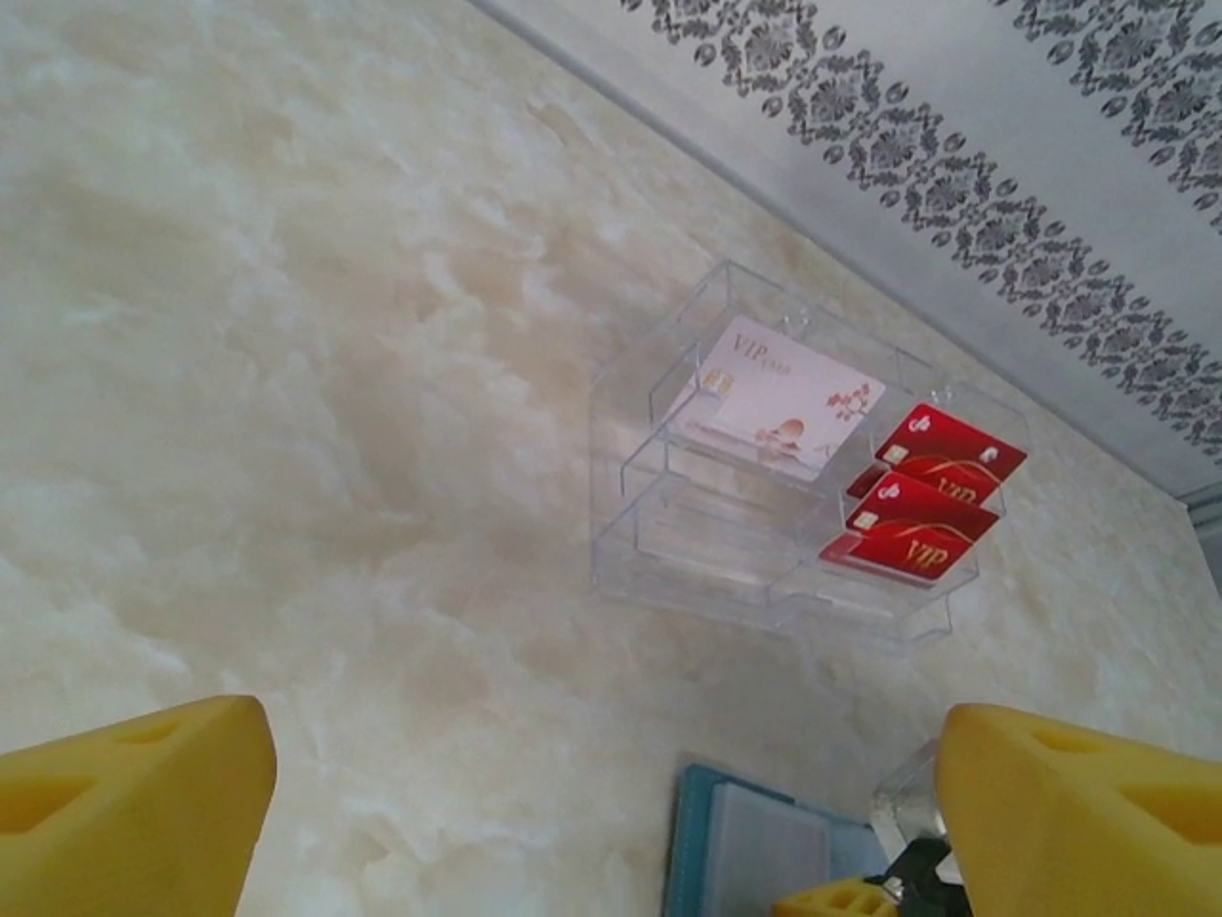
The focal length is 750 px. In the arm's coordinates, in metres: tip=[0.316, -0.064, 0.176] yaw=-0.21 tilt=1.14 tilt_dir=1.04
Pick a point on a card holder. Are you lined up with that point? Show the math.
Card holder: pixel (745, 841)
Going straight down, the gripper lands at: (266, 850)
Gap right in the image ≈ 0.168 m
Gap up in the image ≈ 0.013 m
Image right, in the arm's axes = (cos(yaw), sin(yaw)) = (cos(-0.21), sin(-0.21)) = (0.978, -0.208)
Image up, in the arm's axes = (-sin(yaw), cos(yaw)) = (0.208, 0.978)
Move = gap right * image right + gap up * image up = 0.168 * (0.978, -0.208) + 0.013 * (0.208, 0.978) = (0.167, -0.022) m
Goal = tip + move = (0.316, -0.064) + (0.167, -0.022) = (0.483, -0.086) m
Length of the move = sqrt(0.167^2 + (-0.022)^2) = 0.168 m
Lined up (within 0.02 m)? 0.168 >= 0.02, so no
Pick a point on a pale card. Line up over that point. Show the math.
Pale card: pixel (774, 402)
Going straight down, the gripper lands at: (266, 850)
Gap right in the image ≈ 0.140 m
Gap up in the image ≈ 0.168 m
Image right, in the arm's axes = (cos(yaw), sin(yaw)) = (cos(-0.21), sin(-0.21)) = (0.978, -0.208)
Image up, in the arm's axes = (-sin(yaw), cos(yaw)) = (0.208, 0.978)
Move = gap right * image right + gap up * image up = 0.140 * (0.978, -0.208) + 0.168 * (0.208, 0.978) = (0.172, 0.135) m
Goal = tip + move = (0.316, -0.064) + (0.172, 0.135) = (0.488, 0.071) m
Length of the move = sqrt(0.172^2 + 0.135^2) = 0.219 m
Lined up already (within 0.02 m)? 0.219 >= 0.02, so no
